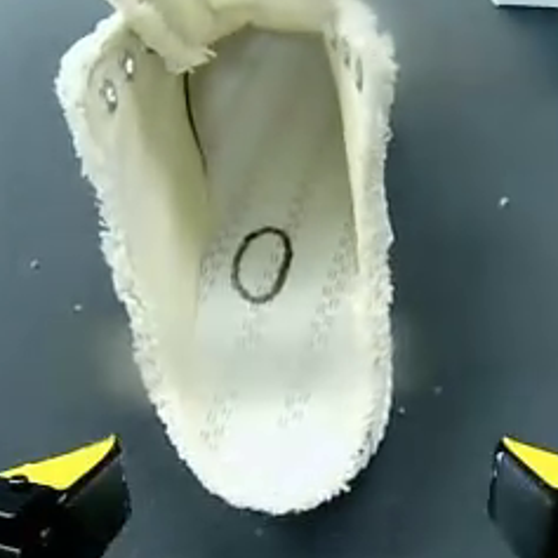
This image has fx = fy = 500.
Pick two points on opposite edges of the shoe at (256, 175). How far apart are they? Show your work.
Actual size ≈ 8.1 cm
Edges: (100, 214), (389, 143)
Size in pixels = √((389 − 100)² + (214 − 143)²) = 298 px
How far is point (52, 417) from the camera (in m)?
0.180
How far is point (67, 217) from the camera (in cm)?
21.4
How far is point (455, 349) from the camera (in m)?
0.193
